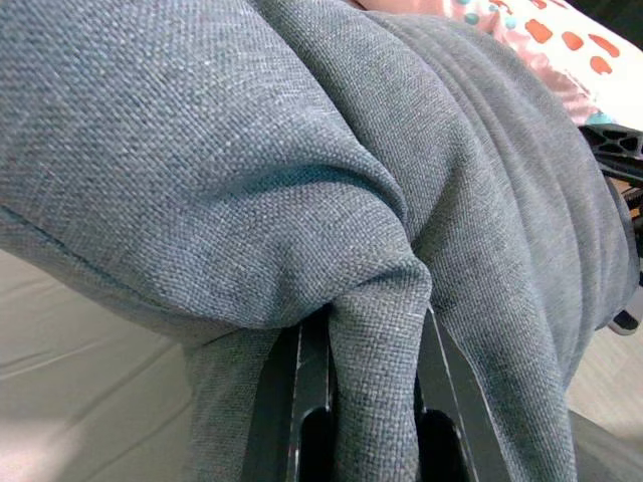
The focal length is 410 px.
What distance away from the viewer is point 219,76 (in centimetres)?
6.5

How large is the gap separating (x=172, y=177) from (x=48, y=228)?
22mm

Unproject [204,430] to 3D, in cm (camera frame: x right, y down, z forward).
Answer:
(-2.7, 4.2, 9.1)

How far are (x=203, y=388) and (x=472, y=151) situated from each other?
87mm

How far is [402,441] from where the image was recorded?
6.2 cm

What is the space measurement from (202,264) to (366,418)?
3.6 cm

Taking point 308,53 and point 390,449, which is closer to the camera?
point 390,449

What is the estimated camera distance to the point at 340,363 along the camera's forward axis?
0.225 ft

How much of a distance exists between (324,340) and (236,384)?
2.4 cm

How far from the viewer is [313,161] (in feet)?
0.232

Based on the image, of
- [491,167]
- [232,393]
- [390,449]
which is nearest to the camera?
[390,449]

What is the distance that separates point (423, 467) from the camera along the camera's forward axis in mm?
65

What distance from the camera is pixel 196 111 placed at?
0.062 m

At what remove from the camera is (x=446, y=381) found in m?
0.067

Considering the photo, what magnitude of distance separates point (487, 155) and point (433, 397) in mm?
80

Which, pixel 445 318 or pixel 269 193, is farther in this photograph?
pixel 445 318

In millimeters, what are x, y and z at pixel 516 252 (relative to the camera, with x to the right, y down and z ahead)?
(49, 3, 104)

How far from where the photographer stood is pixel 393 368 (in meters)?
0.066

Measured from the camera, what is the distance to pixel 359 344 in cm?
6.7

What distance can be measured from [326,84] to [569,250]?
100 millimetres

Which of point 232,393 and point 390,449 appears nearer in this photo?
point 390,449

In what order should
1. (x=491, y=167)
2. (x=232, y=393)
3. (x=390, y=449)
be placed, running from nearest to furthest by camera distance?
(x=390, y=449), (x=232, y=393), (x=491, y=167)

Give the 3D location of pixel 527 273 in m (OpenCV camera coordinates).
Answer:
(0.052, 0.009, 0.105)
